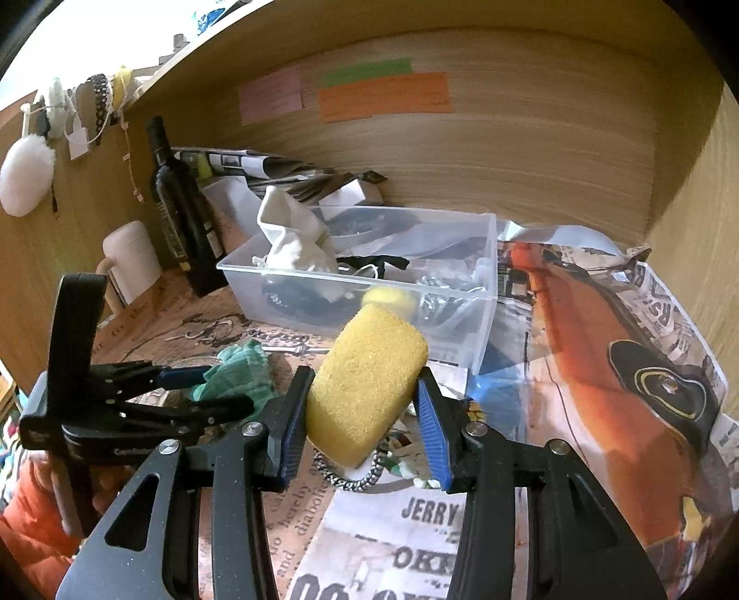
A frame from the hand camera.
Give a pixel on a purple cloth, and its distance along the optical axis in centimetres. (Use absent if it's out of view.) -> absent
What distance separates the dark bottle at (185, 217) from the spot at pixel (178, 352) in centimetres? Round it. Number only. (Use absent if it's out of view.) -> 19
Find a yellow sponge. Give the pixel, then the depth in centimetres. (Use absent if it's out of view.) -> (365, 383), 10 cm
